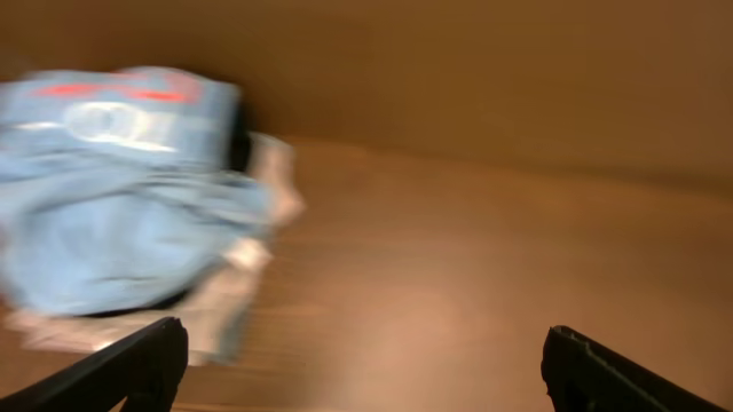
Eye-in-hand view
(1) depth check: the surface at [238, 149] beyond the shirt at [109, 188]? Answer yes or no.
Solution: yes
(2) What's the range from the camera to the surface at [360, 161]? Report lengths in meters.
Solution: roughly 0.579 meters
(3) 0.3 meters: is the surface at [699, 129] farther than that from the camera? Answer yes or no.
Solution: yes
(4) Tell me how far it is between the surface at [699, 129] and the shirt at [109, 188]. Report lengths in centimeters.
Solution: roughly 71.4 centimeters
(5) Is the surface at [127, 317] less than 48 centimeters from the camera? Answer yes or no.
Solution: yes
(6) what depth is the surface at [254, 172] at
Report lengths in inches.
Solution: roughly 17.9 inches
